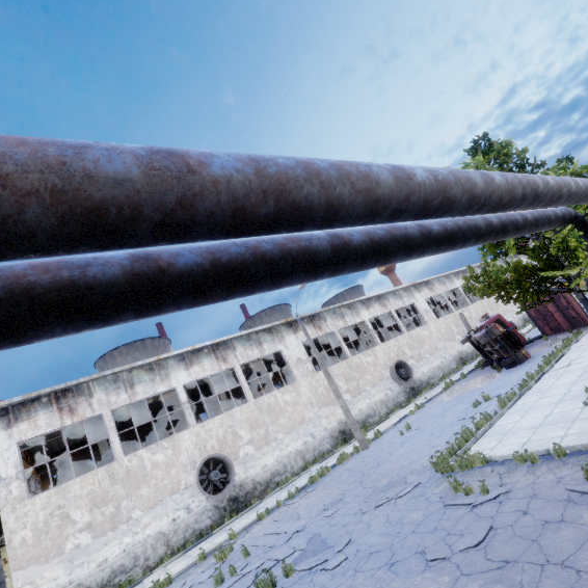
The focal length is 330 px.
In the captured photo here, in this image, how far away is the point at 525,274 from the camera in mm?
11785

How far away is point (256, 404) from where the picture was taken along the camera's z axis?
21.8 meters

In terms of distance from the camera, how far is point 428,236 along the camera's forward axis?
5113 millimetres

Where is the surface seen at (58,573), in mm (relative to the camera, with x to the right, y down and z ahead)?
(-10192, 12111, 13612)

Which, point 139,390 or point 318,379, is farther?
point 318,379

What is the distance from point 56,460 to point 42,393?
18763 mm

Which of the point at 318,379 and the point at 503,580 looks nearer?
the point at 503,580

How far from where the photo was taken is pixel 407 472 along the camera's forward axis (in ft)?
38.9

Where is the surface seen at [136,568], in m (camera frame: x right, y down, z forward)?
(-7.39, 12.87, 14.89)

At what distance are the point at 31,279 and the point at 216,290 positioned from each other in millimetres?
1334

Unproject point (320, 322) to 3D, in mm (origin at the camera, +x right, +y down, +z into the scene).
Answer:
(2194, 2444, 28248)

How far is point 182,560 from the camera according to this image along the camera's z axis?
14593mm

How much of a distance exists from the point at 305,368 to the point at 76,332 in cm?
2350

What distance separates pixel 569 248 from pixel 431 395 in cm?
1828

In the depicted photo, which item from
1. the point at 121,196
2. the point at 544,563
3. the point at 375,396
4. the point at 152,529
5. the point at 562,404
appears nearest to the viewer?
the point at 121,196

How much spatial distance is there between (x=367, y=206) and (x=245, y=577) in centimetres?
1138

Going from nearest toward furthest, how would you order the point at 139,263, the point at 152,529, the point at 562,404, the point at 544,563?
the point at 139,263 < the point at 544,563 < the point at 562,404 < the point at 152,529

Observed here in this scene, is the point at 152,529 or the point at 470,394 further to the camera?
the point at 470,394

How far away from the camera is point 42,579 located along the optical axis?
13.3 m

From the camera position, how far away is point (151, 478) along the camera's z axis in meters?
16.9

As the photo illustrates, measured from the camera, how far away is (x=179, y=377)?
2030 centimetres

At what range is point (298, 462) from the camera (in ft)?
69.4

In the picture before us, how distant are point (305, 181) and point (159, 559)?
65.6ft
